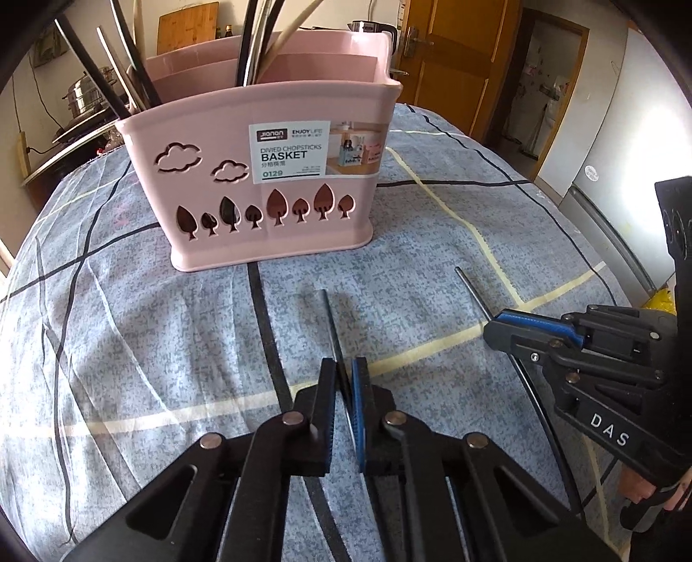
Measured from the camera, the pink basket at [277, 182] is 5 in away.
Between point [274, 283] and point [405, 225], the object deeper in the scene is point [405, 225].
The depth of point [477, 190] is 10 in.
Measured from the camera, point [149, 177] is 4 in away.
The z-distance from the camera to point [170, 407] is 4 in.
